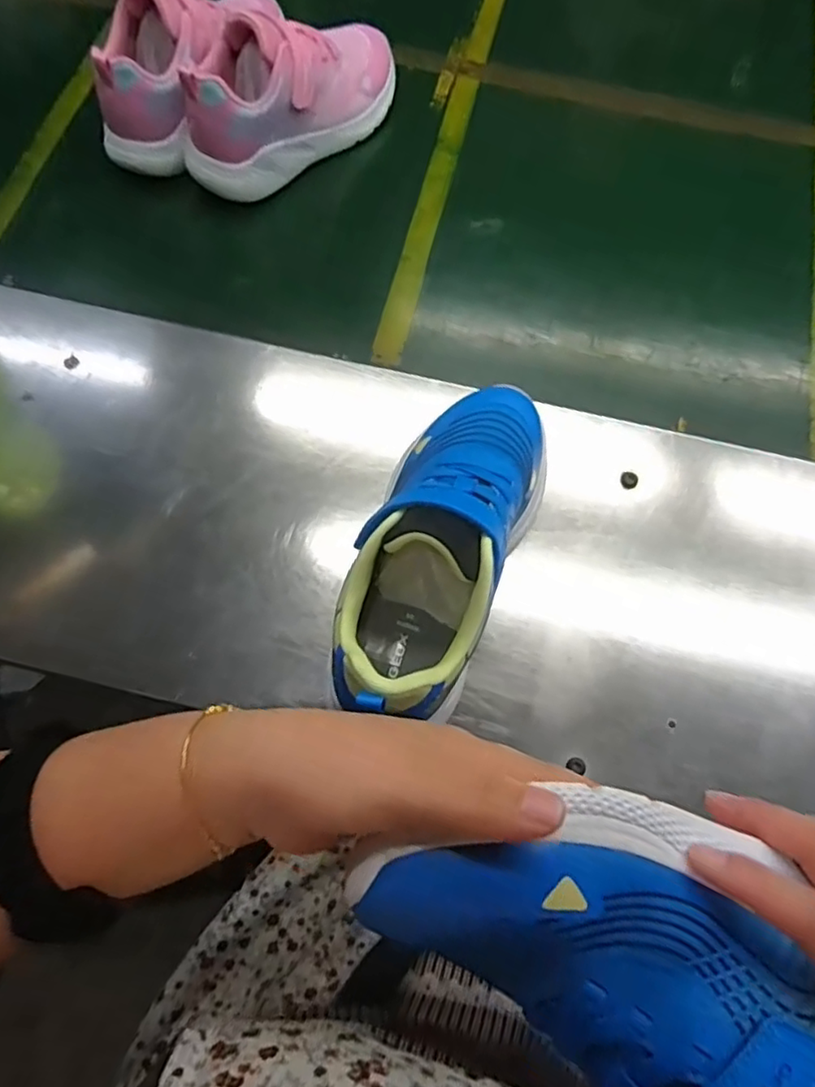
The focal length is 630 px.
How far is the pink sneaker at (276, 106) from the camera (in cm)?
53.4
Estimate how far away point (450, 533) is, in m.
0.335
